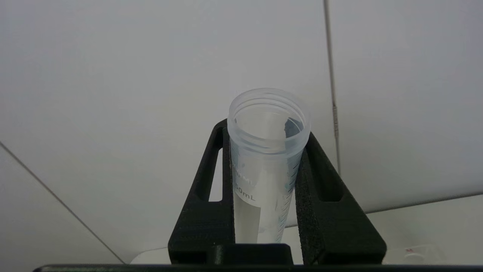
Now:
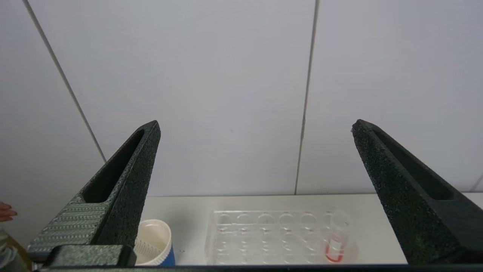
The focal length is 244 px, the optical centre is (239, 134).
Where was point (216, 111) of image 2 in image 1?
[191, 124]
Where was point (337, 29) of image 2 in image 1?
out of view
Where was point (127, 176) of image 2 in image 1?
on the gripper
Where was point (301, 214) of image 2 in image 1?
hidden
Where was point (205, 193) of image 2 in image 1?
hidden
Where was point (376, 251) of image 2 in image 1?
out of view
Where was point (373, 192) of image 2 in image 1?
[453, 192]
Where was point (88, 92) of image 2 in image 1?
[11, 136]
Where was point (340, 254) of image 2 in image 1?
out of view
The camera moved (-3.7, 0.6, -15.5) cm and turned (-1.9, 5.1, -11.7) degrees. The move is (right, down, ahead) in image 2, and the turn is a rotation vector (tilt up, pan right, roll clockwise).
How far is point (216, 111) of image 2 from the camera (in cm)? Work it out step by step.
In image 1: (191, 124)
Lens distortion: small
With the camera's turn undone = (191, 124) rotated by (1.9, -5.1, 11.7) degrees = (172, 104)
Shift in x = 172 − 216 = -44 px
Pixels from centre = 172 − 239 = -67 px
Depth = (focal length × move right − pixels from centre × move ahead) / shift = (244 × (-3.7) − (-67) × (-15.5)) / (-44) = (-902.8 − 1038.5) / (-44) = -1941.3 / (-44) = 44.1 cm
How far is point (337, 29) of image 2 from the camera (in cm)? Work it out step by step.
In image 1: out of view, so can't triangulate
Depth by eye ≈ 35.9 cm
